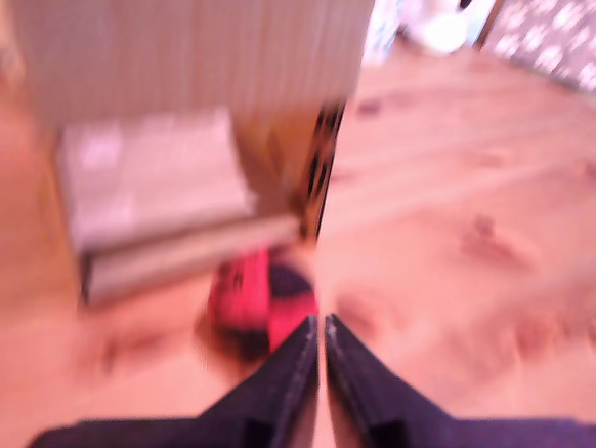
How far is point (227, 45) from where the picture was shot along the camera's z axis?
19.6 cm

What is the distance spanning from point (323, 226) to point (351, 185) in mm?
63

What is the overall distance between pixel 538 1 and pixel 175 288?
628 mm

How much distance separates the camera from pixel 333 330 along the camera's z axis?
0.117m

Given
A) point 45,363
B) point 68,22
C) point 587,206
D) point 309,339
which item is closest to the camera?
point 309,339

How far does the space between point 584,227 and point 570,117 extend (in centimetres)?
23.3

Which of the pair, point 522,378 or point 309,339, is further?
point 522,378

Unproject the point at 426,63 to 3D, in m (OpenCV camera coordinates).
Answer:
(0.174, -0.218, 0.630)

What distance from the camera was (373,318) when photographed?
0.272 m

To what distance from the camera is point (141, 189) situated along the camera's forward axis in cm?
30.0

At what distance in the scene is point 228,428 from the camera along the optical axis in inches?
2.16

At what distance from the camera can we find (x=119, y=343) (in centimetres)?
24.2

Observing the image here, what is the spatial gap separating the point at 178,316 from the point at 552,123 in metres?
0.472

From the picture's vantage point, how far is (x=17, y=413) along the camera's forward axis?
212 mm

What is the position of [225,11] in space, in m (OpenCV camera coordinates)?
(-0.029, -0.085, 0.186)

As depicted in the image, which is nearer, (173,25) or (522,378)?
(173,25)

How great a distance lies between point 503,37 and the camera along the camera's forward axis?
0.674 m

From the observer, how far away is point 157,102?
197 mm

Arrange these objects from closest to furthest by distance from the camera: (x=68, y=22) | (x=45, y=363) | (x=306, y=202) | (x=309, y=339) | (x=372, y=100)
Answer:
1. (x=309, y=339)
2. (x=68, y=22)
3. (x=45, y=363)
4. (x=306, y=202)
5. (x=372, y=100)

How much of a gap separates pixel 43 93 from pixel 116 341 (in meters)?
0.130

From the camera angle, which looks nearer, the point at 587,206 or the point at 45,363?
the point at 45,363

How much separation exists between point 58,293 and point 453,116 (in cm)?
42.0

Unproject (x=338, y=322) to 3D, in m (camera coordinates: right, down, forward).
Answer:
(0.011, 0.027, 0.124)
